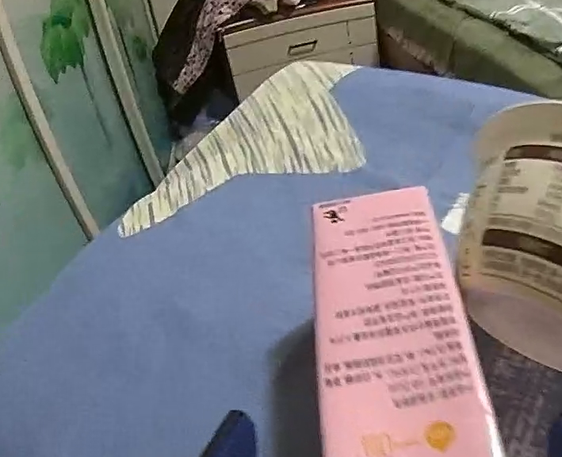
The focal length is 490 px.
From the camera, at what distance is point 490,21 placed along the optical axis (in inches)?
44.86

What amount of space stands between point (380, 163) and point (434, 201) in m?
0.045

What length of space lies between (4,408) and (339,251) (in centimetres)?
18.6

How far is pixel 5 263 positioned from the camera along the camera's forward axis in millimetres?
656

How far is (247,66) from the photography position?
1846mm

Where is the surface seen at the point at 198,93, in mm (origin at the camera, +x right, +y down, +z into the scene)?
(-359, -560, 1962)

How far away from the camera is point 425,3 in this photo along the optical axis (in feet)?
4.793

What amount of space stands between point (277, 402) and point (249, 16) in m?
1.832

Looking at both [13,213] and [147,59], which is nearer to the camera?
[13,213]

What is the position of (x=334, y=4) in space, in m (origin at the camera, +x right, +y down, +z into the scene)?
(0.161, -0.871, 1.747)

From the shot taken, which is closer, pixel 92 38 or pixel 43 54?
pixel 43 54

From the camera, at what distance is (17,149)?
2.449 feet

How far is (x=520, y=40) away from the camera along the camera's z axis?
1.003 meters

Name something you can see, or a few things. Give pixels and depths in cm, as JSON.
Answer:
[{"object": "pink carton", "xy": [399, 378], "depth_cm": 10.7}]

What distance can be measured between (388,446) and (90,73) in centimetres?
143.9

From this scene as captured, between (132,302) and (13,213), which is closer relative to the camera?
(132,302)

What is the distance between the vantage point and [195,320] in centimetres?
21.3

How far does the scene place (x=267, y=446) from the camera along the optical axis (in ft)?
0.512
